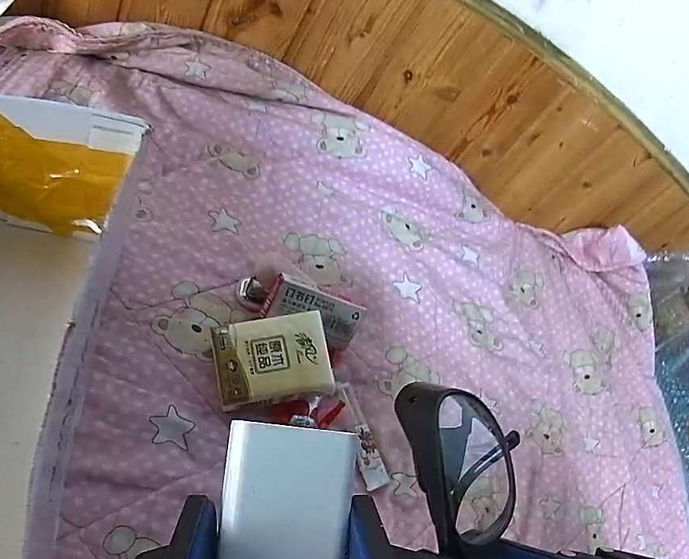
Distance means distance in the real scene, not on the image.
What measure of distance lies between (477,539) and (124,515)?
202mm

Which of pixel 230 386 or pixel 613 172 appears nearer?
pixel 230 386

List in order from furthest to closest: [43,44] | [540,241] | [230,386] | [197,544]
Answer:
1. [540,241]
2. [43,44]
3. [230,386]
4. [197,544]

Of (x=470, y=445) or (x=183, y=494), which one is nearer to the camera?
(x=470, y=445)

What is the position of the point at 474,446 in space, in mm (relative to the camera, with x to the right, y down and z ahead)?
(56, 68, 195)

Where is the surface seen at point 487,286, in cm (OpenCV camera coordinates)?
(15.7, 0.4, 53.1)

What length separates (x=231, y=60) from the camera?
0.463 metres

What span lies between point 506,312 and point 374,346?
7.78 inches

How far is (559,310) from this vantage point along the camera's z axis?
22.79 inches

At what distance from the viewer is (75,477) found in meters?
0.240

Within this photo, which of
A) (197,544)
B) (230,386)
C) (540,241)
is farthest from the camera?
(540,241)

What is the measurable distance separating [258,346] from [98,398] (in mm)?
109

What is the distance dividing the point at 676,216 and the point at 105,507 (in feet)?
2.525

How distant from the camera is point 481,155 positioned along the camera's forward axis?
0.583 m

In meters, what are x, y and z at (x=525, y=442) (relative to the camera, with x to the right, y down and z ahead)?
(0.178, 0.147, 0.433)

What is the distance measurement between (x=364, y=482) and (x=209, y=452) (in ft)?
0.374

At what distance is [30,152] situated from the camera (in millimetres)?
265

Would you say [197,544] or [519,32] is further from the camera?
[519,32]

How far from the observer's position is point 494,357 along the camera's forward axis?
18.71 inches

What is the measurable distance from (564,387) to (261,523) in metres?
0.492

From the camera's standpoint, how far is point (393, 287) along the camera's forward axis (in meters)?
0.460

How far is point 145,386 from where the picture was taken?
0.969ft

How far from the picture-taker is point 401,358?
41.3 cm
